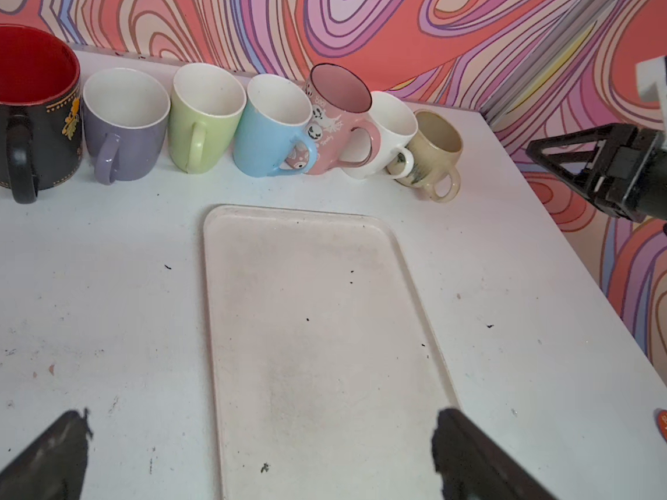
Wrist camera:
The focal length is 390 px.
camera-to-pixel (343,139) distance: 504 millimeters
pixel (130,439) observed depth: 306 millimeters
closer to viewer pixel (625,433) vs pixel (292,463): pixel (292,463)
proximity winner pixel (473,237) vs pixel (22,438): pixel (22,438)
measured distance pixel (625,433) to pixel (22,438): 676 millimeters
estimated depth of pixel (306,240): 492 millimeters
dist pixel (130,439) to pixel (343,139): 383 millimeters
